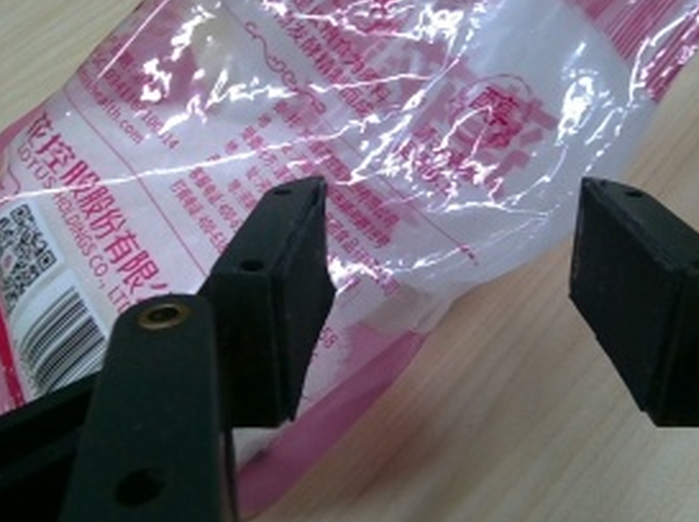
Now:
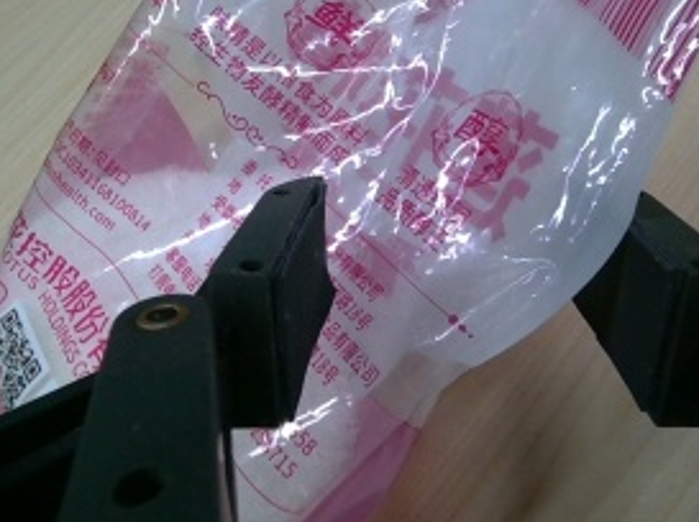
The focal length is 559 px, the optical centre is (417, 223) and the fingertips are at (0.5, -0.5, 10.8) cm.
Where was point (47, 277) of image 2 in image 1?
[65, 179]
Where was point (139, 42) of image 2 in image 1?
out of view
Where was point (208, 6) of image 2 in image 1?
out of view
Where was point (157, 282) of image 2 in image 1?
[179, 194]
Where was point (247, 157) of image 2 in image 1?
[279, 97]
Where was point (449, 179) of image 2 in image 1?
[461, 141]
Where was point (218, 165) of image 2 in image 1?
[252, 99]
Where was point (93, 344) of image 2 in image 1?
[110, 239]
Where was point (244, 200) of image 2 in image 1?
[271, 134]
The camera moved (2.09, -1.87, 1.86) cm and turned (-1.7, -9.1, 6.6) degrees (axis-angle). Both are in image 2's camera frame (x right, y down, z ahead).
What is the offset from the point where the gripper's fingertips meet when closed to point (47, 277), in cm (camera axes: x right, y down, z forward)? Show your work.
Match in image 1: (65, 179)
Lens distortion: small
Without the rotation = (65, 179) rotated by (1.7, 9.1, -6.6) degrees = (175, 199)
Parallax in x = 175 - 47 = 128 px
Pixels from centre = 175 - 417 = -242 px
Depth = (focal length × move right - pixels from centre × move ahead) / parallax = (559 × 2.09 - (-242) × 1.86) / 128 = (1168.31 - (-450.12)) / 128 = 1618.43 / 128 = 12.6 cm
Right of the camera = (x - centre x) × depth / focal length = (47 - 417) × 12.6 / 559 = -8.3 cm
Down from the camera = (y - centre y) × depth / focal length = (277 - 223) × 12.6 / 559 = 1.2 cm
From the fingertips = (right, down, depth) - fingertips = (-8.3, 1.2, 12.6) - (0.5, -0.5, 10.8) = (-8.8, 1.7, 1.8) cm
If I closed now, would that point be between the fingertips? no
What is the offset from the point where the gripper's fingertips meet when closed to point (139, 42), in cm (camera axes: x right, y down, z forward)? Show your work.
Match in image 1: out of view, so can't triangulate
Depth by eye ≈ 12.1 cm
Right of the camera = (x - centre x) × depth / focal length = (139 - 417) × 12.1 / 559 = -6.0 cm
Down from the camera = (y - centre y) × depth / focal length = (42 - 223) × 12.1 / 559 = -3.9 cm
From the fingertips = (right, down, depth) - fingertips = (-6.0, -3.9, 12.1) - (0.5, -0.5, 10.8) = (-6.5, -3.4, 1.3) cm
If I closed now, would that point be between the fingertips? no
